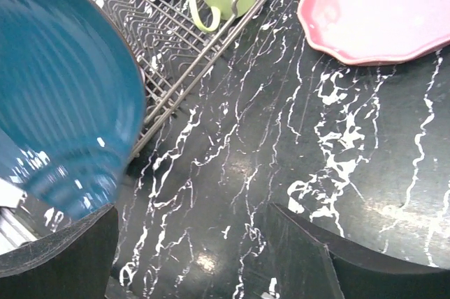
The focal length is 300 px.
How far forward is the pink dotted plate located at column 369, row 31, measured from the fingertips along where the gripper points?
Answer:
240 mm
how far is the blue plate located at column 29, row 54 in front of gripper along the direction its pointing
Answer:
127 mm
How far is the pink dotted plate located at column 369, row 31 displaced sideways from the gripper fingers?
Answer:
199 mm right
